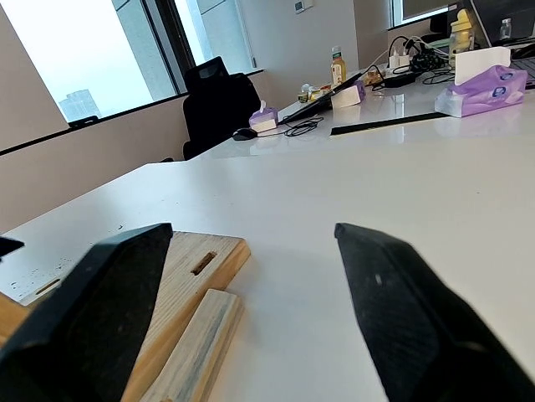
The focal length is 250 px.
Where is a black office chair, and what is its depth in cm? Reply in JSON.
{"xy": [217, 100], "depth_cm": 157.2}
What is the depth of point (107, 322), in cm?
6.5
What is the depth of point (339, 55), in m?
1.18
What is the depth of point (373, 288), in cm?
7.5
